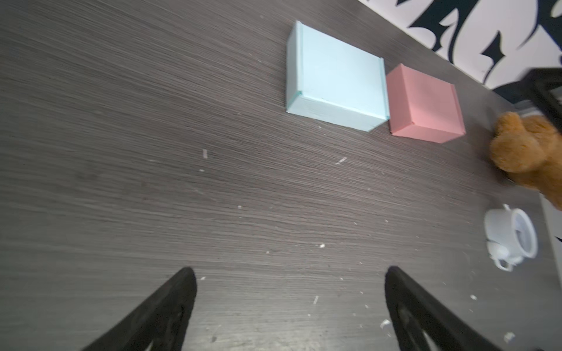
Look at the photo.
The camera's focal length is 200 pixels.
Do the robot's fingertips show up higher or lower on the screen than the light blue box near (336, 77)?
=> The robot's fingertips are lower in the shot.
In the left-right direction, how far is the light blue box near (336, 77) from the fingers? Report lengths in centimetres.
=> Looks like 6.9cm to the right.
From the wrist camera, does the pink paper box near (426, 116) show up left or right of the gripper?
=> Right, no doubt.
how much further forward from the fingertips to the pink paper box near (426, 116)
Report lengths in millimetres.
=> That'd be 271mm.
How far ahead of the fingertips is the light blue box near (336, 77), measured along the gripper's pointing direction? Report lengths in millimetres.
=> 227mm forward.
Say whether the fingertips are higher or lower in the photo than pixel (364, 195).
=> In the photo, the fingertips appear lower than pixel (364, 195).
